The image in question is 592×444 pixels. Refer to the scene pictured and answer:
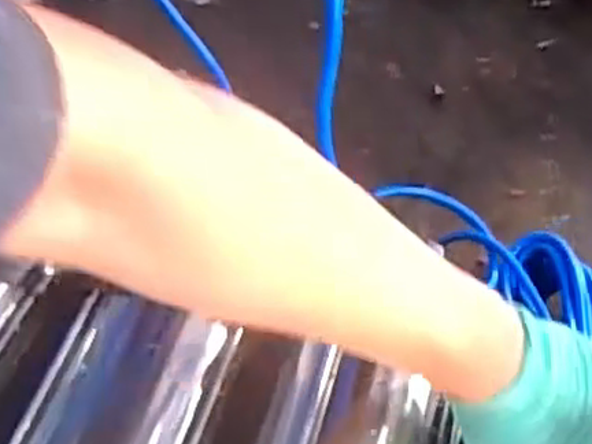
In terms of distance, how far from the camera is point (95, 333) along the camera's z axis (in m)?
0.60

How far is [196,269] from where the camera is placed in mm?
400

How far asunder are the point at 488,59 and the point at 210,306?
0.60 metres

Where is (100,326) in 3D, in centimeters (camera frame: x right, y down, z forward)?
(-11.3, 6.6, 60.1)

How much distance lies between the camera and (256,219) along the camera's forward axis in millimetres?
405

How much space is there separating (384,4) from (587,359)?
586mm

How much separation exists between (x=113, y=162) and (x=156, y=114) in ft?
0.08

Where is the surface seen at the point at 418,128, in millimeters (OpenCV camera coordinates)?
(120, -90, 893)

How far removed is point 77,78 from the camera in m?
0.36

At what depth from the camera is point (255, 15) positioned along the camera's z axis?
1049mm

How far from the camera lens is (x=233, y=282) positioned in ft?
1.34

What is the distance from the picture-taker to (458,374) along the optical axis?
0.47 metres

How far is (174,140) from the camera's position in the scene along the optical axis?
386 millimetres

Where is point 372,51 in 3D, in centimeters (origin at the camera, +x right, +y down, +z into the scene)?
(8.1, -17.1, 95.9)

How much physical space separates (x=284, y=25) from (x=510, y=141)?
0.30 metres

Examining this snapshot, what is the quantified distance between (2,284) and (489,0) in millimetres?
613

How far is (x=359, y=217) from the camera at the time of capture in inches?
16.92
